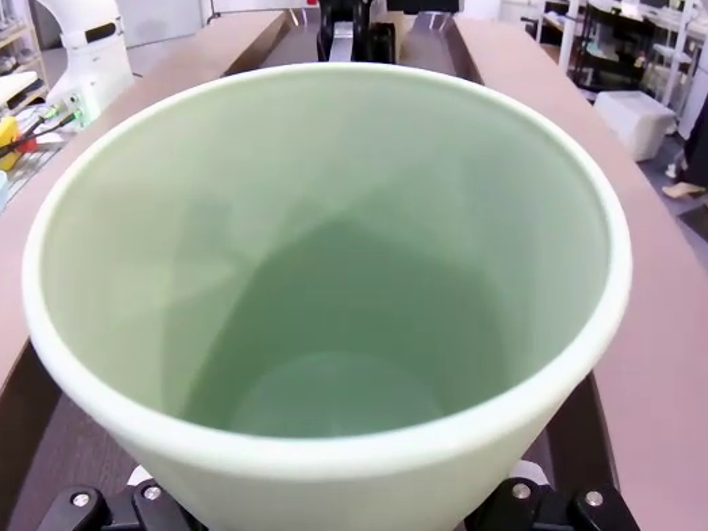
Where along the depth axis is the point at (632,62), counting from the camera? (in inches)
91.2 inches
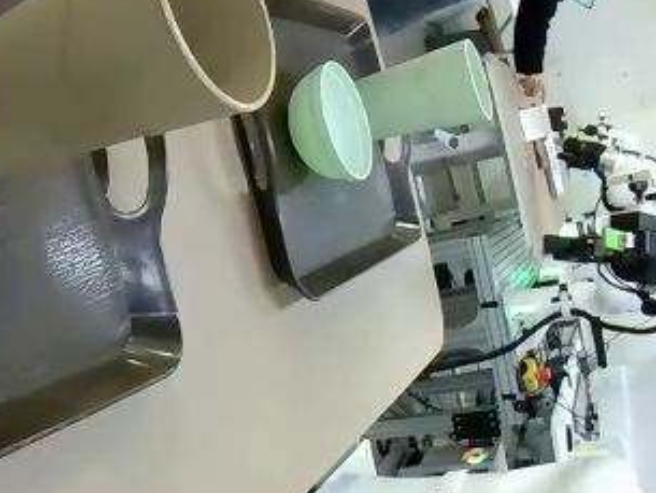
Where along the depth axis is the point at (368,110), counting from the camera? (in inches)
33.1 inches
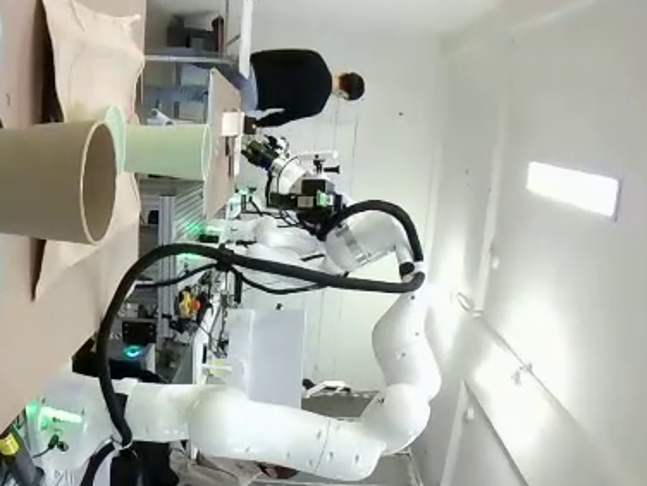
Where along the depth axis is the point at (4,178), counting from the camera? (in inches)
15.1 inches
